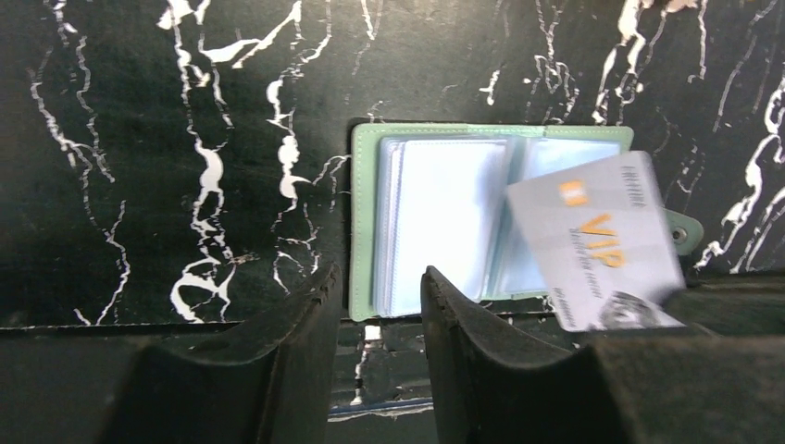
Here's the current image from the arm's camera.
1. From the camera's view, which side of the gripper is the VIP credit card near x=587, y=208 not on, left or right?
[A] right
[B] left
[B] left
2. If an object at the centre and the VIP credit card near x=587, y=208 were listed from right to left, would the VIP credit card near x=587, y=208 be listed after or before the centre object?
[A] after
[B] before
[B] before
